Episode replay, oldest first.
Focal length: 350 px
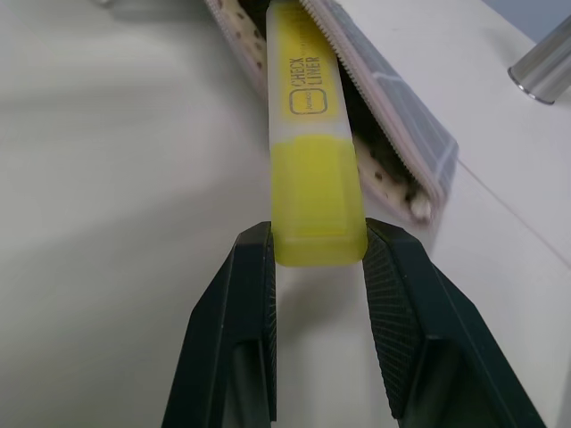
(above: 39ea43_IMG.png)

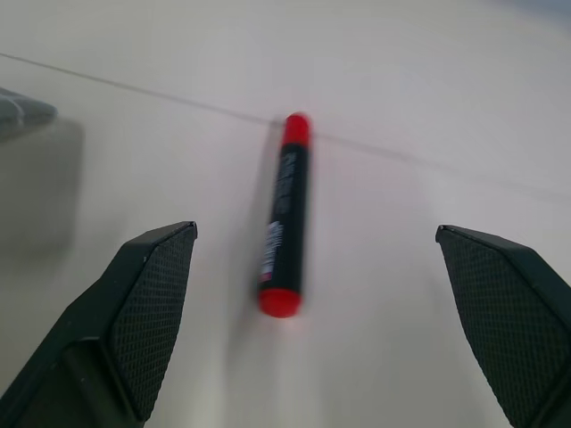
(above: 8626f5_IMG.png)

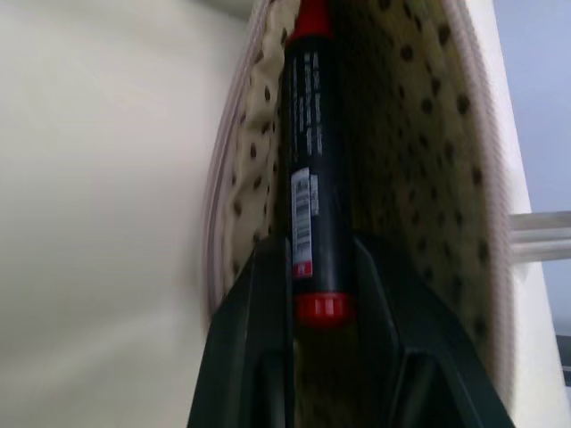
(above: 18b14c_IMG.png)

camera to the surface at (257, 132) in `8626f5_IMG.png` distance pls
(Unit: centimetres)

22.7 cm

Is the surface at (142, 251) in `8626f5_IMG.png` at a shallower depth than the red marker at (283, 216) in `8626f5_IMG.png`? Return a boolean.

True

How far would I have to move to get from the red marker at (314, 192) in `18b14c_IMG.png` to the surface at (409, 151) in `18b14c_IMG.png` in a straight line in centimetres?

3.0 cm

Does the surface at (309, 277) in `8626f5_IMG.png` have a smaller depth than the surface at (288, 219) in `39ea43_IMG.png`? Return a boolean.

False

